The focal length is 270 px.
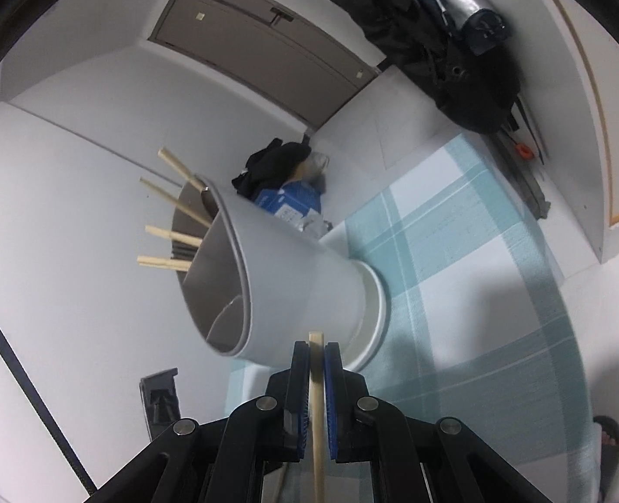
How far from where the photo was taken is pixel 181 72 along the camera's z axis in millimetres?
1809

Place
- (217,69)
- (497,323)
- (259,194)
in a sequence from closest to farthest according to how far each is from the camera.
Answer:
(497,323) → (259,194) → (217,69)

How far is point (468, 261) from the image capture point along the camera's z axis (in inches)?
6.22

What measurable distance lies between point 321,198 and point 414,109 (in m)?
0.744

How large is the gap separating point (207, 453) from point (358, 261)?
22.0 cm

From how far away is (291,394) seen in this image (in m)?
0.082

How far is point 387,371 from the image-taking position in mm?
170

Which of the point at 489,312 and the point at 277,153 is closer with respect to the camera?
the point at 489,312

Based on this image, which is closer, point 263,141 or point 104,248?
point 104,248

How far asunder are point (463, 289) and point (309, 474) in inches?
7.60

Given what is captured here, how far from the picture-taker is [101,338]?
76.4cm

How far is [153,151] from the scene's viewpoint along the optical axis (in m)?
1.303

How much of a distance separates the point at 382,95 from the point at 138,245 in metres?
1.759

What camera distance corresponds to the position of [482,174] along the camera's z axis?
0.592ft

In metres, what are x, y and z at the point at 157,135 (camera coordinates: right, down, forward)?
(-0.942, -0.747, 1.372)

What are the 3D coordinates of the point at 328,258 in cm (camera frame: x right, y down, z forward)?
(1.6, 0.6, 21.7)

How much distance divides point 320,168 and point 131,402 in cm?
169.3

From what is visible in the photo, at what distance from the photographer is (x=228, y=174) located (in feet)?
5.258

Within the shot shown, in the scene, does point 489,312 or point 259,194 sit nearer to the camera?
point 489,312

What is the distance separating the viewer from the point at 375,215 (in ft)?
0.909

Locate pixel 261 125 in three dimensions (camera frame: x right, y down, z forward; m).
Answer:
(-0.410, -1.089, 2.111)

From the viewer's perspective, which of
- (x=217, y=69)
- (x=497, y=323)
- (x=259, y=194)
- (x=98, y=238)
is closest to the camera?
(x=497, y=323)

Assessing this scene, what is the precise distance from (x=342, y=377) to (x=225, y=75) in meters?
2.701
